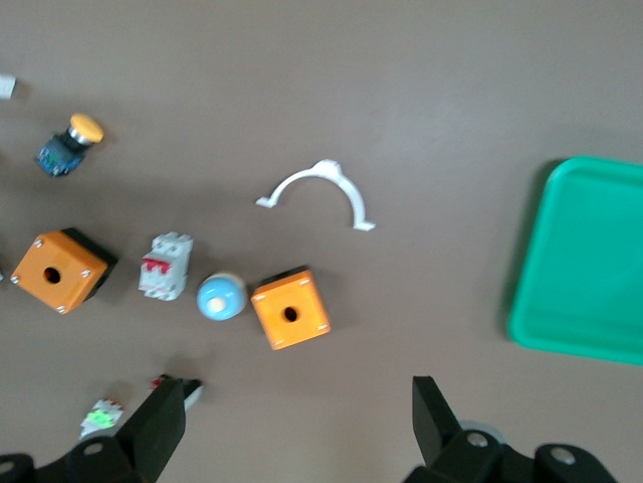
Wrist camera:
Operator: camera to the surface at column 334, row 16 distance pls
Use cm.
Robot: Approximately 47.3 cm
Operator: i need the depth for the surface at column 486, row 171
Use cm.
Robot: Approximately 51.3 cm
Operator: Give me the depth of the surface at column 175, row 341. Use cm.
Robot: Approximately 56.4 cm
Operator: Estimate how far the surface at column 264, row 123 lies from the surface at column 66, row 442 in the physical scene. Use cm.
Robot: Approximately 57.7 cm
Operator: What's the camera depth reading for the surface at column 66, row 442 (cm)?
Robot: Approximately 60.2 cm
